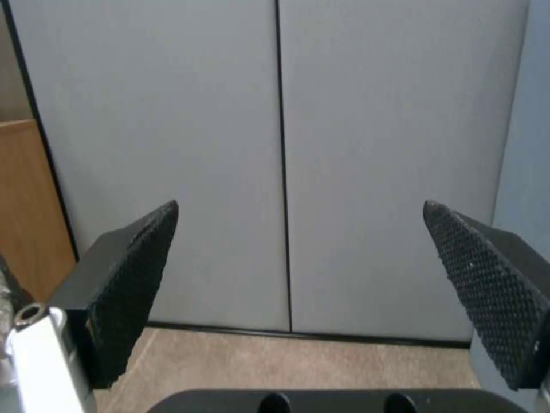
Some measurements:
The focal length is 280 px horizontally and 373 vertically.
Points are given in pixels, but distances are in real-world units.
The distance separating point 341,211 and point 187,189 is roughly 32.9 centimeters.
The vector from point 405,65 to point 154,358 has a length of 72.5 centimeters.
Looking at point 238,354 and point 341,211, the one further back is point 238,354.
Seen from the camera, point 36,200 lies at a depth of 63.2 centimeters.
The depth of point 187,189 is 61.0 centimeters.
Taking depth into account, point 36,200 and point 486,174 are 92.6 centimeters apart.
Of the two, point 486,174 and point 154,358, the one nearest the camera is point 486,174.
In this image, the depth of point 405,65 is roughly 45.3 centimeters.
